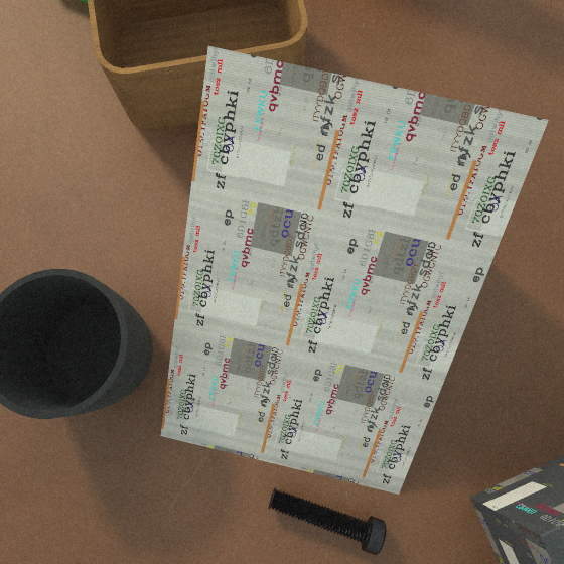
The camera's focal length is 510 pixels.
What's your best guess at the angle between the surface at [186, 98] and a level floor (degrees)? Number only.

90

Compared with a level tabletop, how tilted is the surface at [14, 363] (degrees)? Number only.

88

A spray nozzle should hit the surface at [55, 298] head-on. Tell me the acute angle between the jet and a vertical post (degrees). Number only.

87

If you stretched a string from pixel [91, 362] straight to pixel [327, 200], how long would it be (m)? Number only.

0.18

